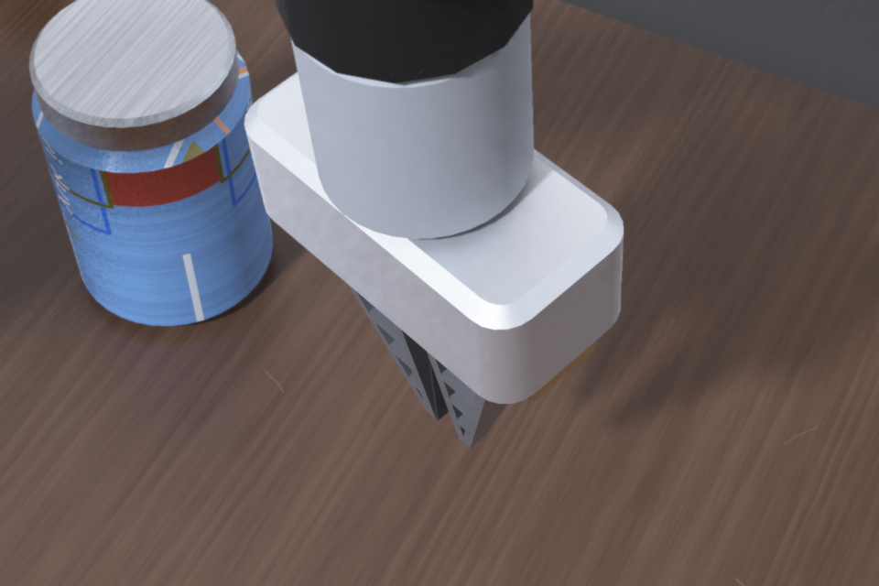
Q1. What's the 3D distance the jar at 152,156 to the spot at pixel 214,242?
A1. Approx. 50 mm.

Q2. Depth of the jar at 152,156 minus depth of the spot at pixel 426,362?
A2. Approx. 74 mm.

Q3. Could you check which is nearer to the camera, the spot at pixel 214,242 or the spot at pixel 527,372?
A3. The spot at pixel 527,372.

Q4. Please compare the spot at pixel 54,326 and the spot at pixel 474,171 and say which is nearer to the camera.
A4. The spot at pixel 474,171.

Q5. I'm checking: the spot at pixel 100,266 further than 300 mm from the camera? True or false?
A5. True.

Q6. How far off is the spot at pixel 217,380 from whoever took this picture?
A6. Approx. 569 mm.

